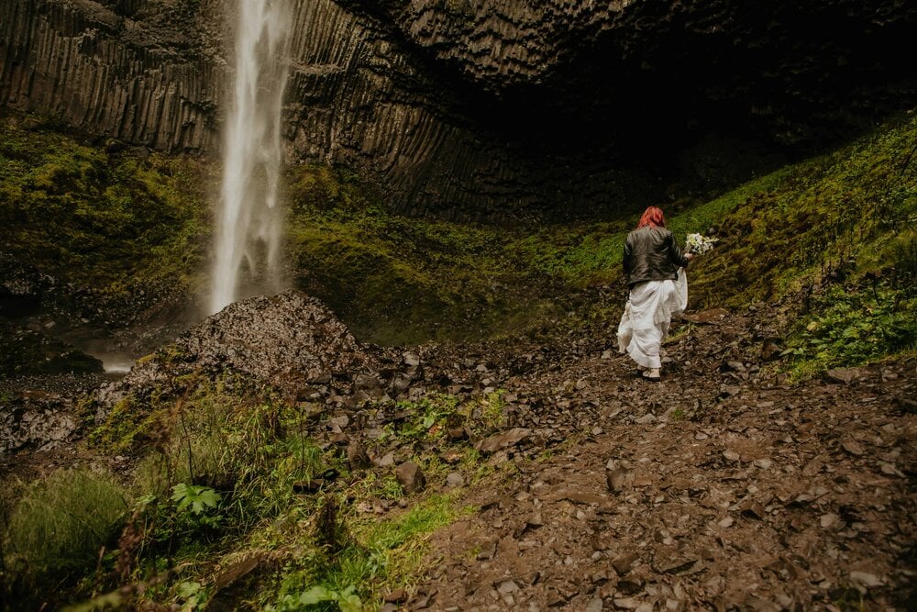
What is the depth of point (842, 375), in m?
3.27
